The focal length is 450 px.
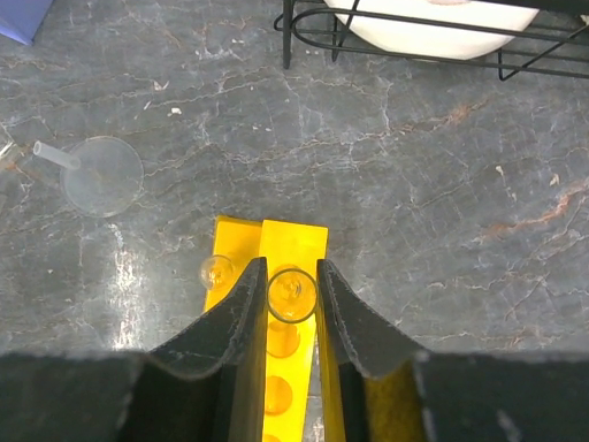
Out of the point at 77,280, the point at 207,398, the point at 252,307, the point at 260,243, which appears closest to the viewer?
the point at 207,398

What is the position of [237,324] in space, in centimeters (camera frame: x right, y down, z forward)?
(-1.2, 2.1, 9.3)

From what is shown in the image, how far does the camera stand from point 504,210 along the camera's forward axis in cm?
36.4

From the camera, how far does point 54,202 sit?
0.347 metres

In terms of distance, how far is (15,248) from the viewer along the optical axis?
34.3cm

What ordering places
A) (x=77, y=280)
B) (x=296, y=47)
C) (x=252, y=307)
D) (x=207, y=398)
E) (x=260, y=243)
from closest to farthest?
(x=207, y=398) < (x=252, y=307) < (x=260, y=243) < (x=77, y=280) < (x=296, y=47)

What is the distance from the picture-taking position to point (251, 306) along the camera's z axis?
0.103 m

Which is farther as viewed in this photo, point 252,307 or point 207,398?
point 252,307

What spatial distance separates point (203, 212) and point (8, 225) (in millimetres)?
148

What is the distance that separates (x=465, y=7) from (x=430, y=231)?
0.558 ft

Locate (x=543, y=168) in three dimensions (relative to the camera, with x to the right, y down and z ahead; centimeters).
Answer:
(20.7, -4.3, 36.8)

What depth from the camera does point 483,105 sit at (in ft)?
1.213

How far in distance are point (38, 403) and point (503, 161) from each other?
390mm

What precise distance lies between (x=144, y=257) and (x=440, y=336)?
0.238 metres

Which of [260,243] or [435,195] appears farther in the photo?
[435,195]

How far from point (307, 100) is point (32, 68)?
221 millimetres

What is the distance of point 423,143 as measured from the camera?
0.365 m

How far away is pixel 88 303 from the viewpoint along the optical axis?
0.342 m

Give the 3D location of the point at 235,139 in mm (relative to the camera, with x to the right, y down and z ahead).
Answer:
(-47, -65, 357)

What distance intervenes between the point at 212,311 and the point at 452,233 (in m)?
0.297

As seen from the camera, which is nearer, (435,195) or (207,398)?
(207,398)

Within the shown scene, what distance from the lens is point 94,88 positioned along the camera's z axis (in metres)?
0.355

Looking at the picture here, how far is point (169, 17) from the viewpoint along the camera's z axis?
36.3cm
